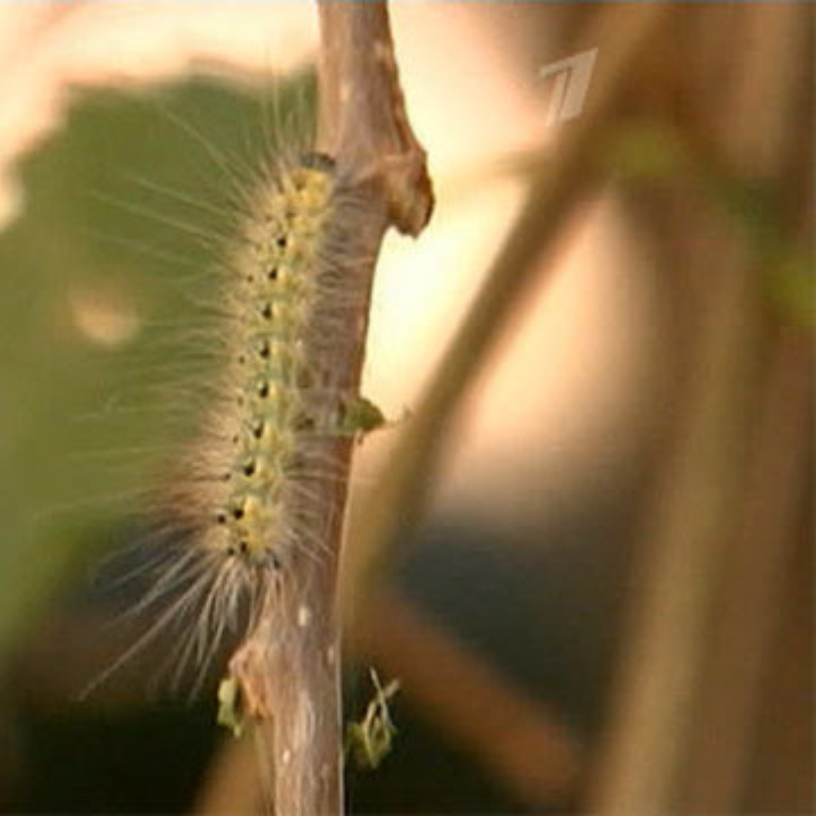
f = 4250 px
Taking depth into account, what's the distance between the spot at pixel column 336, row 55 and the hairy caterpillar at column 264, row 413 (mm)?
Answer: I'd say 24 mm.
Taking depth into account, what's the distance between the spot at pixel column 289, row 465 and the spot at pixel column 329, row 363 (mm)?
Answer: I'd say 7 mm.
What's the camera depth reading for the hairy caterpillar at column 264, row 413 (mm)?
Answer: 275 mm, roughly.
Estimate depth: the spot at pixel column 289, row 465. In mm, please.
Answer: About 273 mm from the camera.
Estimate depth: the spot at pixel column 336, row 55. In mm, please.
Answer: Estimated at 269 mm.
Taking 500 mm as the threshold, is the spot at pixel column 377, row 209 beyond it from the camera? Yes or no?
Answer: No.
